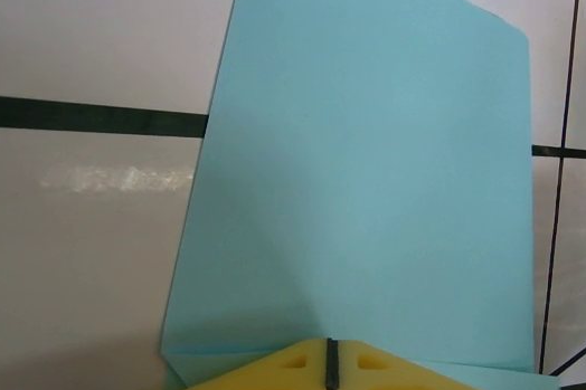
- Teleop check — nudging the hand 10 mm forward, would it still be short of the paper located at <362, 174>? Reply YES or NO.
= YES
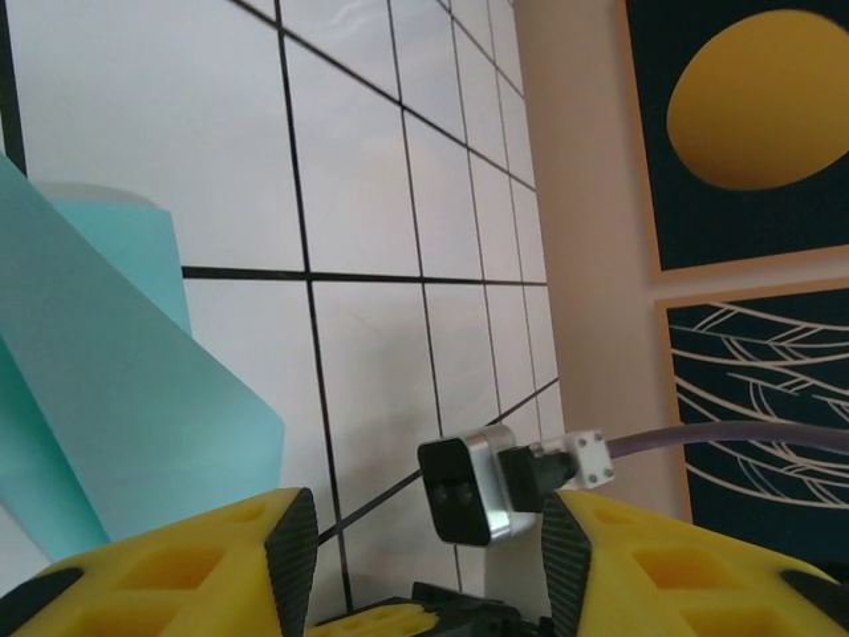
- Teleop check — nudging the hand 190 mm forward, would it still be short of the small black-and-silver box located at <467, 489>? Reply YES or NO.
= NO
